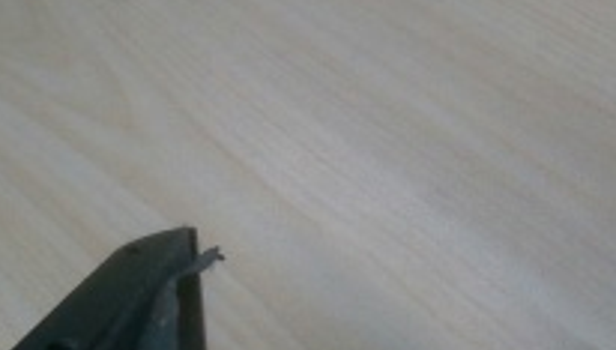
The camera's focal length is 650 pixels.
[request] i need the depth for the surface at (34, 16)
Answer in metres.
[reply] 0.188 m
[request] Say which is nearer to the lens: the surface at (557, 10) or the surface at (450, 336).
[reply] the surface at (450, 336)
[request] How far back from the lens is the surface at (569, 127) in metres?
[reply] 0.140 m
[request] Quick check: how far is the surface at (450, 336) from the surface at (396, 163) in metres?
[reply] 0.041 m
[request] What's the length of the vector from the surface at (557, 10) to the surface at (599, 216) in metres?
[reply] 0.057 m
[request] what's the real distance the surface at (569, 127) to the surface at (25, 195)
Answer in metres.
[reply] 0.126 m
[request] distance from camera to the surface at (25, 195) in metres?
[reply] 0.158 m
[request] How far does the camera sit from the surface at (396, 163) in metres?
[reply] 0.143 m
